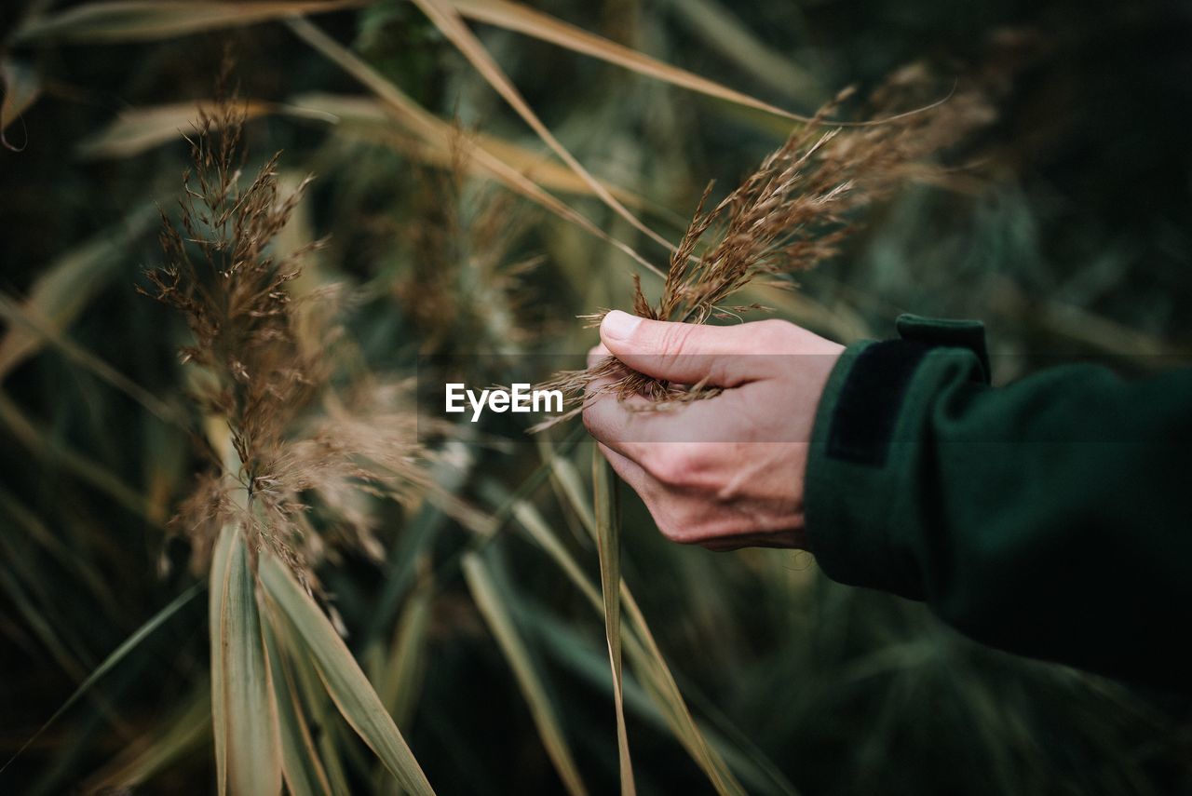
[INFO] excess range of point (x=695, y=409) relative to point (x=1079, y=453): 63 mm
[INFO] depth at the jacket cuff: 330 mm
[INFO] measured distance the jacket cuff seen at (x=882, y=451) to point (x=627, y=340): 128 mm
